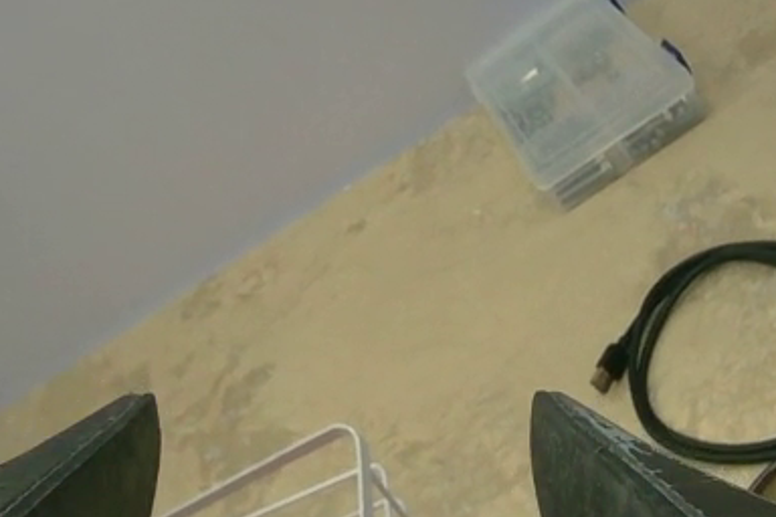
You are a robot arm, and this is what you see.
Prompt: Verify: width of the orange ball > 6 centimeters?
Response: This photo doesn't show any orange ball.

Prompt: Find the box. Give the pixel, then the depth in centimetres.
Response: [580, 87], 69.5 centimeters

